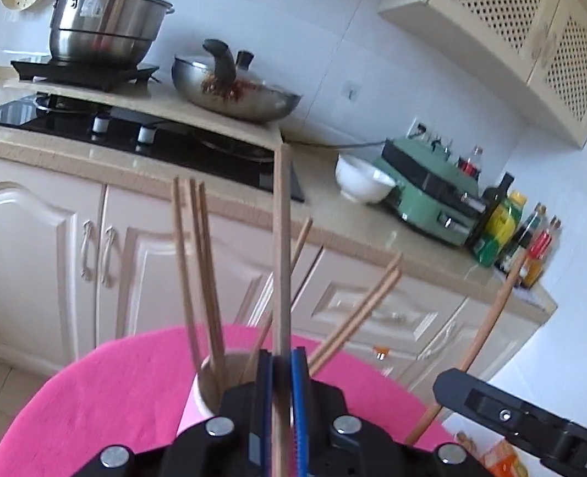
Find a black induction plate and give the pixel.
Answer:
(86,71)

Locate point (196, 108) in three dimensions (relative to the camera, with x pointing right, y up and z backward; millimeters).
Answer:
(-206, 288, -679)

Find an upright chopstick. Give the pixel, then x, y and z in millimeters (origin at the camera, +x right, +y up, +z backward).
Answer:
(284, 247), at (-4, -4, -141)

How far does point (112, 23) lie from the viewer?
53.6 centimetres

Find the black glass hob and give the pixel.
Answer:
[55, 118]

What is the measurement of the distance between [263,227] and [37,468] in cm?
49.0

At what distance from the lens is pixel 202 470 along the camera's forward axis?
57 mm

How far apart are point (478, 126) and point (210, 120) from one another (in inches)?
40.00

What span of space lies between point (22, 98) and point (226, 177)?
2.030ft

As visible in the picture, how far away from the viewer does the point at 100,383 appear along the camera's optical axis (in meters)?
0.28

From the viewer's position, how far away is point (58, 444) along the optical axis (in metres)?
0.20

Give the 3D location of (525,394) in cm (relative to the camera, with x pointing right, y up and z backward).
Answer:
(76.0, -47.4, -81.5)

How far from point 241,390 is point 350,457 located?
3.9 centimetres

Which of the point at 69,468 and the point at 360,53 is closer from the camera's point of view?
the point at 69,468

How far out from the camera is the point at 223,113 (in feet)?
2.20

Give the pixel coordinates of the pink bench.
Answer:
[55,434]

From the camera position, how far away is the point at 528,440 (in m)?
0.09

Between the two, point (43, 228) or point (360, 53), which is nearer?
point (43, 228)

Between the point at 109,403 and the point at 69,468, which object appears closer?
the point at 69,468

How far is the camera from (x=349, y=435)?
71 millimetres

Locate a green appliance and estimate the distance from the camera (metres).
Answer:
(432, 195), 0.758 metres

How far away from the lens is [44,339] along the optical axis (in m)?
0.69

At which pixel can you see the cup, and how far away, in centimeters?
(202,401), 20.5 centimeters
